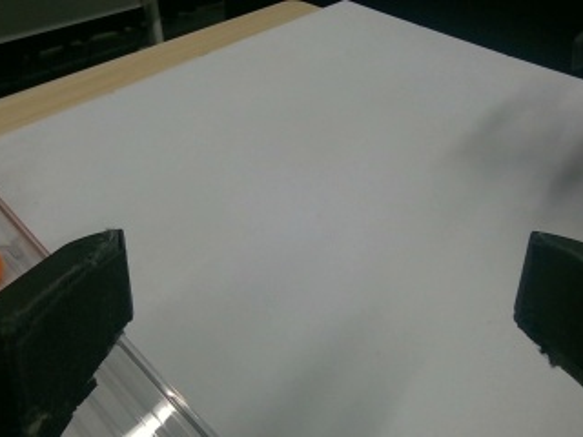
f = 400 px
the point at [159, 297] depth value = 22.8 cm
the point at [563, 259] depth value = 7.4 cm
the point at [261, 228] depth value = 27.1 cm
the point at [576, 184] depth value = 33.0 cm
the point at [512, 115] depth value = 39.8 cm
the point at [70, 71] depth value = 164.3 cm
